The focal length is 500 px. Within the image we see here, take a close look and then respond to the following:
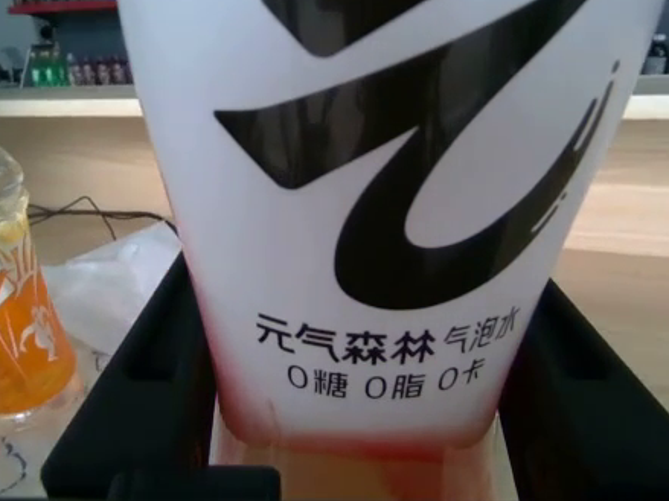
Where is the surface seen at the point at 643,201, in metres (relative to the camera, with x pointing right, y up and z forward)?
(0.307, 0.048, 0.502)

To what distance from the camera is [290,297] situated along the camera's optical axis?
6.7 cm

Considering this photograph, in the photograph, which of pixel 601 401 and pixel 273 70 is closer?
pixel 273 70

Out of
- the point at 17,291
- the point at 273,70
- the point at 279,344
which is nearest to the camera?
the point at 273,70

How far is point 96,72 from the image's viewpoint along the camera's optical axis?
6.998 feet

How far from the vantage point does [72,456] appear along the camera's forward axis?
6.6 centimetres

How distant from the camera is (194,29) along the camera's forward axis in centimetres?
5.0

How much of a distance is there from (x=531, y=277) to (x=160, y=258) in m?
0.371

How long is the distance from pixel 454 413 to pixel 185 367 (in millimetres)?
45

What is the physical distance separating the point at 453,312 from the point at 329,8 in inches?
1.65

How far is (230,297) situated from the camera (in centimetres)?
7.1

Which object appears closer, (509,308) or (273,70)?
(273,70)

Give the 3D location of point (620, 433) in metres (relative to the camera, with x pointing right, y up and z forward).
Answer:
(0.040, -0.026, 0.071)

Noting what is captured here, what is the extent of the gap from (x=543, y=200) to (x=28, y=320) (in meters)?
0.331

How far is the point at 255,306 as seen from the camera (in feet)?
0.228

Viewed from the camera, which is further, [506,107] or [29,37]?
[29,37]

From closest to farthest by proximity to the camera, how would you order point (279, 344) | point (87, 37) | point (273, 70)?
point (273, 70) → point (279, 344) → point (87, 37)

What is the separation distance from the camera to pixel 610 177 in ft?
1.641

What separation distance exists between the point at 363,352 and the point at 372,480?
0.031 m

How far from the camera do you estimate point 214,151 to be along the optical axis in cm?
5.8

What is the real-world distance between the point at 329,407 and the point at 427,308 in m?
0.024

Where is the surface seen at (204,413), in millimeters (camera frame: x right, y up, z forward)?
(-22, -28, 84)

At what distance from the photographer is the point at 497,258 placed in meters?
0.065
